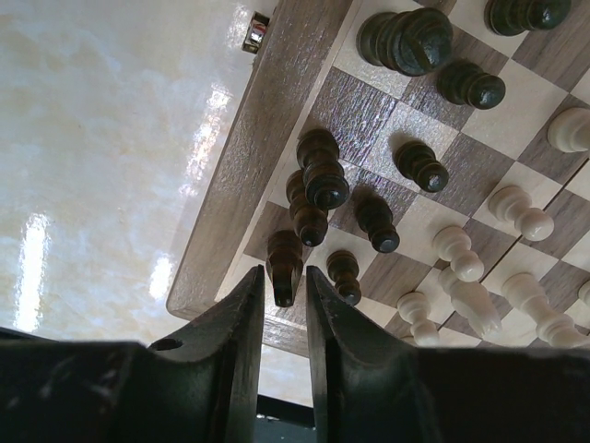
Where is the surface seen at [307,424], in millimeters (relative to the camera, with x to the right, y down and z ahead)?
(10, 158, 284)

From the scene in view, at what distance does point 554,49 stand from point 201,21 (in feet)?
0.450

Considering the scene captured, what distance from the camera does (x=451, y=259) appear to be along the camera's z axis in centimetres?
15.9

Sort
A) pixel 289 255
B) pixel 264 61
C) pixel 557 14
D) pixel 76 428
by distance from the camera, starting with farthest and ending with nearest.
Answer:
pixel 289 255
pixel 264 61
pixel 557 14
pixel 76 428

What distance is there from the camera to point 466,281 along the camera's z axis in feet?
0.499

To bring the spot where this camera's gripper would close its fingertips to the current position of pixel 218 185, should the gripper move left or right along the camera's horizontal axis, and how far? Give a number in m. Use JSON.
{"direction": "left", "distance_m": 0.030}

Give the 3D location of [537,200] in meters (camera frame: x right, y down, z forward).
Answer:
(0.111, -0.011, 0.164)

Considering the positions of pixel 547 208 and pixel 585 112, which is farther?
pixel 547 208

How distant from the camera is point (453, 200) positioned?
0.163 meters

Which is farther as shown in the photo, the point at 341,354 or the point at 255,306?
the point at 255,306

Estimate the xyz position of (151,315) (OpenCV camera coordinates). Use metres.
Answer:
(-0.090, 0.057, 0.225)

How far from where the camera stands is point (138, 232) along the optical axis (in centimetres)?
19.5

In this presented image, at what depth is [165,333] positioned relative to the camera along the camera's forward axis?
0.765 feet

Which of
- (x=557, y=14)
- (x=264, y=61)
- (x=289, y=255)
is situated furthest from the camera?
(x=289, y=255)

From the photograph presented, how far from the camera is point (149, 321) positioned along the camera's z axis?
0.746 feet

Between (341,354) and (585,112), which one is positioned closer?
(341,354)

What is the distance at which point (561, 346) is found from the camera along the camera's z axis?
0.497ft

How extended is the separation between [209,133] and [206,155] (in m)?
0.011

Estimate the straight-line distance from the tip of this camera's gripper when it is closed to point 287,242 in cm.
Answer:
1.9

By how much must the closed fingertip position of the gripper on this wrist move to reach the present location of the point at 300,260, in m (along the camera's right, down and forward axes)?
(0.006, -0.005, 0.008)

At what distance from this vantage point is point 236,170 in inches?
6.06

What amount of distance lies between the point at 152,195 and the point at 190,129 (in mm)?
41

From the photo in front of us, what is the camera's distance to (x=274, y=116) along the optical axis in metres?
0.143

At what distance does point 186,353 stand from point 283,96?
0.105 meters

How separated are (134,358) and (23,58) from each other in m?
0.173

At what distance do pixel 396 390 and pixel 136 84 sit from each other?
0.163 meters

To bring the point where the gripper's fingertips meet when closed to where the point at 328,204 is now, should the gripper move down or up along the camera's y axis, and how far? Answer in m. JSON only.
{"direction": "up", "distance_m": 0.026}
